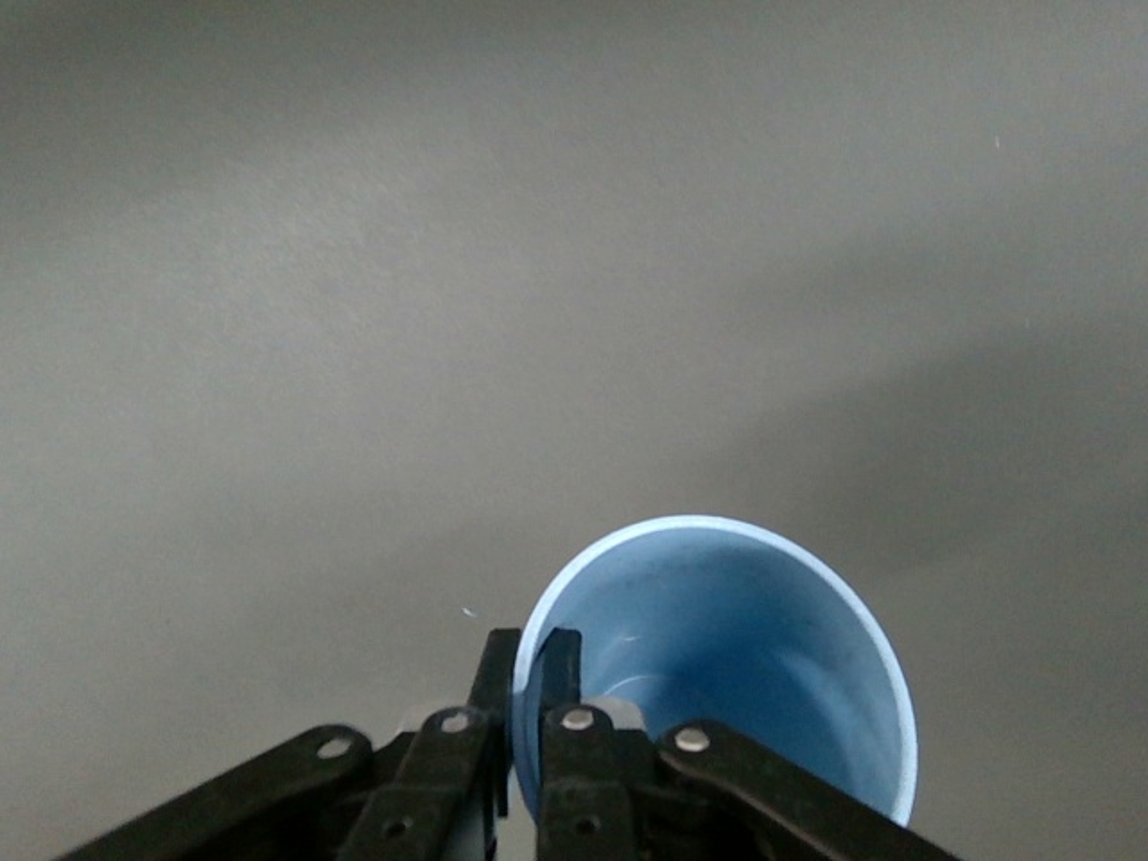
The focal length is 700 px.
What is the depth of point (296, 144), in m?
0.35
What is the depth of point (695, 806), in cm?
10.4
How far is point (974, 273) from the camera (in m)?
0.34
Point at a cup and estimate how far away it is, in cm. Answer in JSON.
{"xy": [707, 617], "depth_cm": 19.9}
